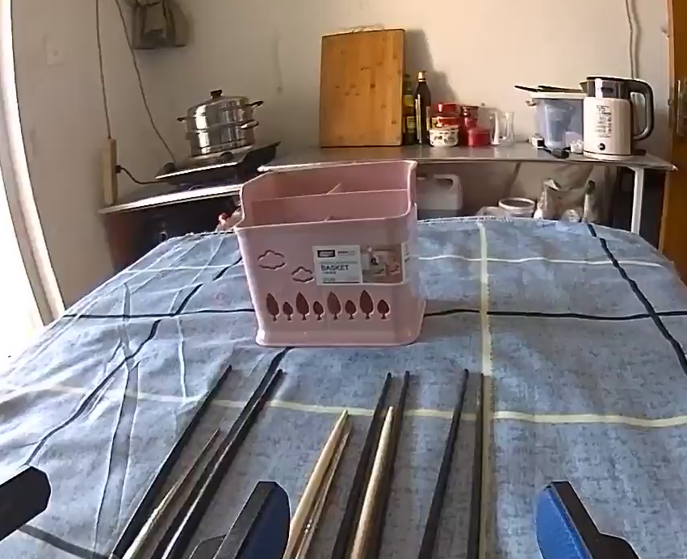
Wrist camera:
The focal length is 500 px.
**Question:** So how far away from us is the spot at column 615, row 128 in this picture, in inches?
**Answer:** 46.1 in

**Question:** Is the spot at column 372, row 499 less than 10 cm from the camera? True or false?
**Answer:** false

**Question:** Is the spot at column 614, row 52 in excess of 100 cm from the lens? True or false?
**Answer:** true

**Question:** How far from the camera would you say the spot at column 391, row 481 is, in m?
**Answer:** 0.262 m

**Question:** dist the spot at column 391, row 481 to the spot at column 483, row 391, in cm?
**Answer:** 10.4 cm

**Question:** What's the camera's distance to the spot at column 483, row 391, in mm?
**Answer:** 329 mm

